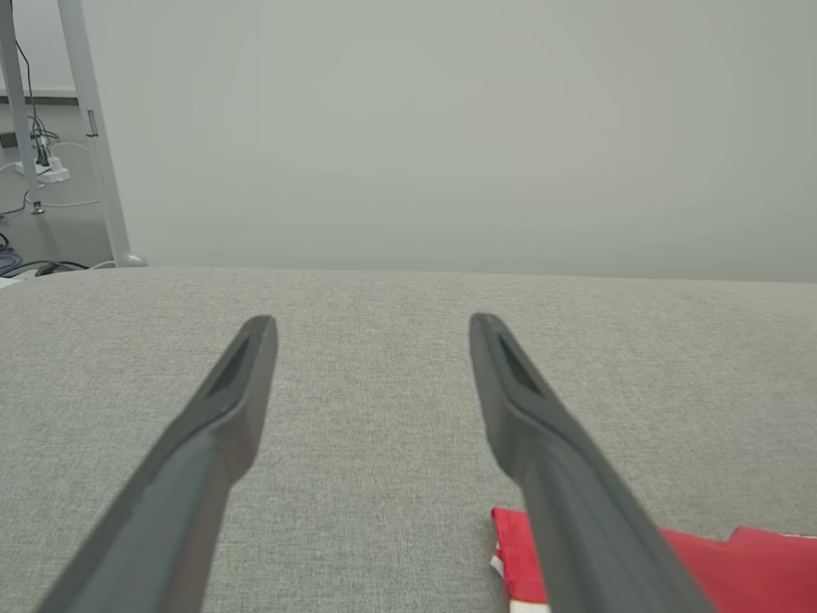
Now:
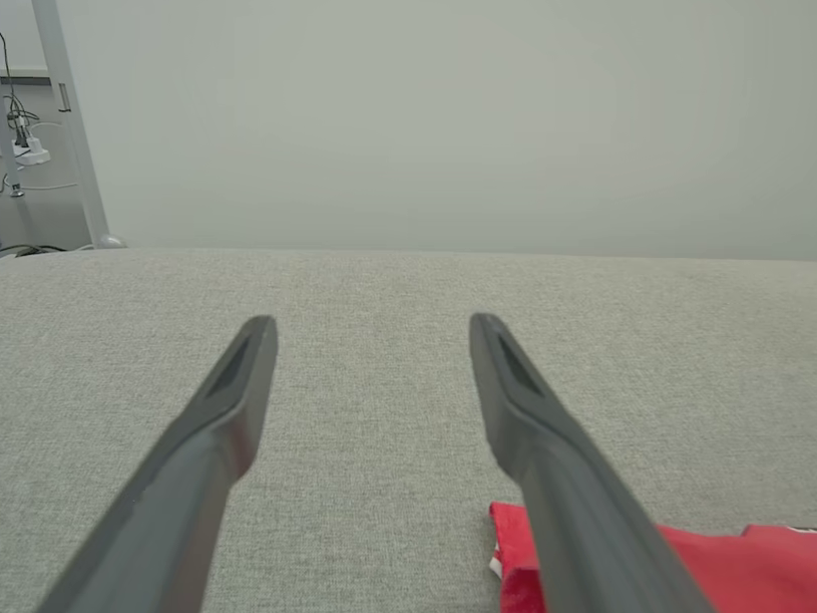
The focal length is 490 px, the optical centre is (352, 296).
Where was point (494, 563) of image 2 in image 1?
[495, 560]
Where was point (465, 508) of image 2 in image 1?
[467, 511]
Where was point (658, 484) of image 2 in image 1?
[648, 492]
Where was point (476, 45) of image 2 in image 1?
[482, 76]
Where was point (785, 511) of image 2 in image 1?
[768, 519]
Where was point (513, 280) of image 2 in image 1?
[516, 300]
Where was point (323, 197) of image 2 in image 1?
[335, 218]
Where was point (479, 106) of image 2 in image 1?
[485, 133]
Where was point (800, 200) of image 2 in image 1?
[800, 222]
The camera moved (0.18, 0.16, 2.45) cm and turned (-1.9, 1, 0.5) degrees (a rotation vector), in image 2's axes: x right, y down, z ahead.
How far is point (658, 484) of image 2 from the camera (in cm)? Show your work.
In image 1: (648, 492)
Lens distortion: small
Corrected for the turn = (648, 492) rotated by (1.9, -1, -0.5) degrees = (634, 469)
Parallax in x = 634 - 658 = -24 px
Pixels from centre = 634 - 352 = 282 px
Depth = (focal length * move right - pixels from centre * move ahead) / parallax = (490 * 0.18 - 282 * 2.45) / (-24) = (88.2 - 690.9) / (-24) = -602.7 / (-24) = 25.1 cm
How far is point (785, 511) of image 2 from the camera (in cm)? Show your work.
In image 1: (768, 519)
Lens distortion: too large to triangulate
Estimated depth: about 24.0 cm
